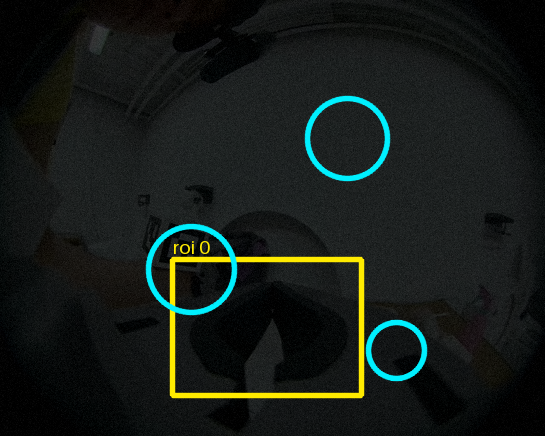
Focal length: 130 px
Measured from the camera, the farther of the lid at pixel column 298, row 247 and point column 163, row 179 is point column 163, row 179.
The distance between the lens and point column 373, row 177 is 40.5 centimetres.
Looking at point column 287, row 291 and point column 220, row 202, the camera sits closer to point column 287, row 291.
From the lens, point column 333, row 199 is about 46.5 centimetres away.
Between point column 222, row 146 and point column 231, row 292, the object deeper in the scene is point column 222, row 146.
